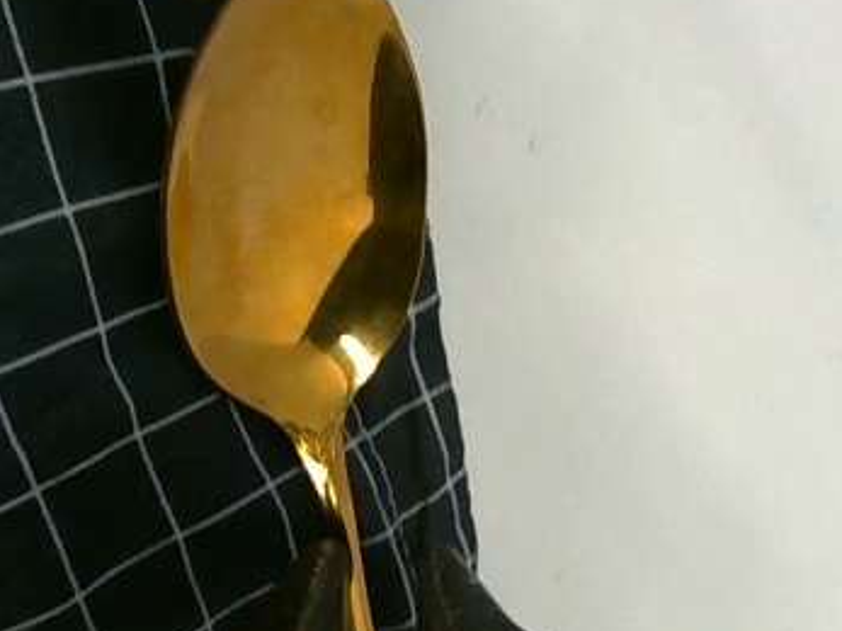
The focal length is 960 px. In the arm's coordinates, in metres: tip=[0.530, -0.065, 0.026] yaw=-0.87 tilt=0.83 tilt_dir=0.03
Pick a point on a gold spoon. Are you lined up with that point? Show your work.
Gold spoon: pixel (297, 195)
Where the gripper would land if lowered vertically: (354, 549)
Error right in the image ~ -0.011 m
Error up in the image ~ 0.055 m
Image right, in the arm's axes = (cos(yaw), sin(yaw)) = (cos(-0.87), sin(-0.87)) = (0.645, -0.764)
Image up, in the arm's axes = (-sin(yaw), cos(yaw)) = (0.764, 0.645)
Move = error right * image right + error up * image up = -0.011 * (0.645, -0.764) + 0.055 * (0.764, 0.645) = (0.035, 0.044) m
Target = tip + move = (0.530, -0.065) + (0.035, 0.044) = (0.565, -0.021) m
Distance to move = sqrt(0.035**2 + 0.044**2) = 0.056 m
Lined up (within 0.02 m)? 0.056 >= 0.02, so no
